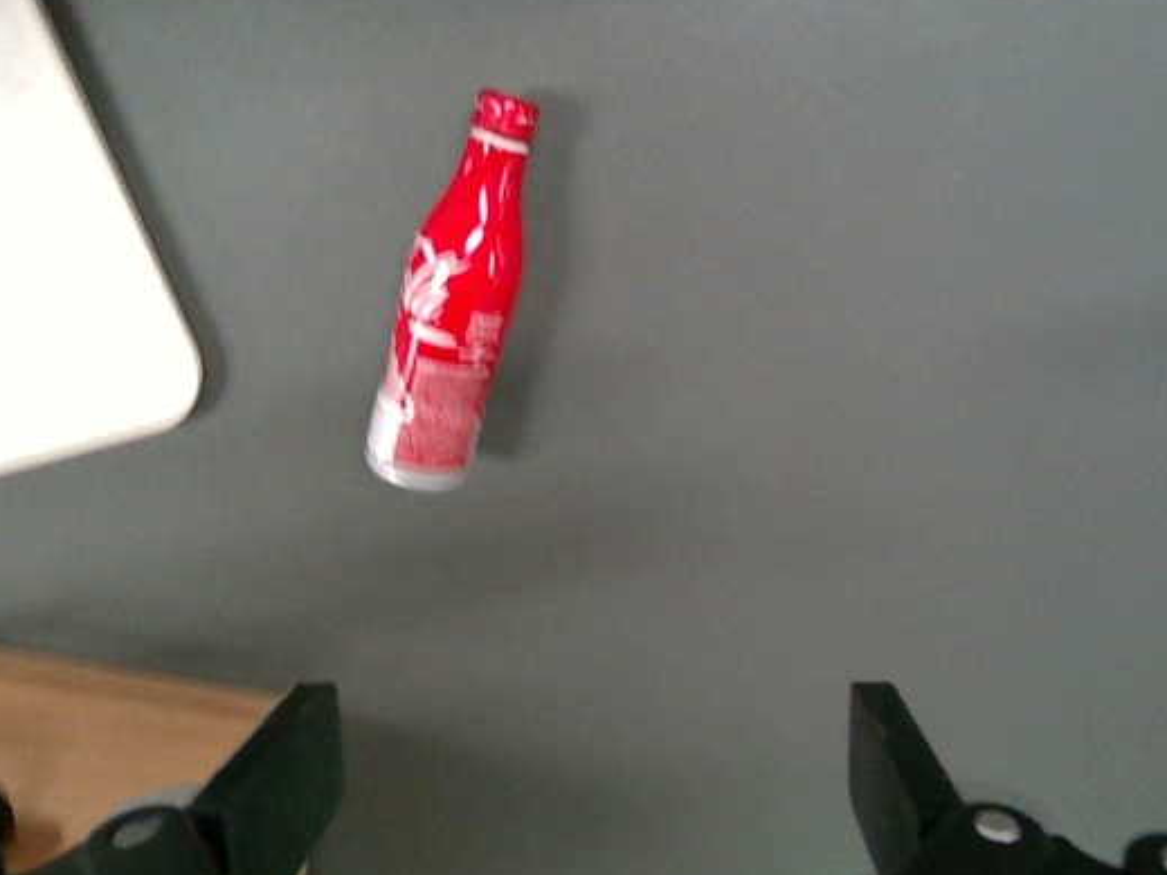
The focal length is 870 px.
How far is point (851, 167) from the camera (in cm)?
41.3
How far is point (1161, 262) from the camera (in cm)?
42.6
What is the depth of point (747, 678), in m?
0.51
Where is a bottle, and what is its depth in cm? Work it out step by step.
Position in the image: (462, 271)
Endpoints: (410, 486), (507, 95)
Size in pixels = √((507 − 410)² + (486 − 95)²) = 403 px
Actual size ≈ 18.5 cm
Depth = focal length × actual size ÷ size in pixels = 870 × 18.5 ÷ 403 = 39.9 cm
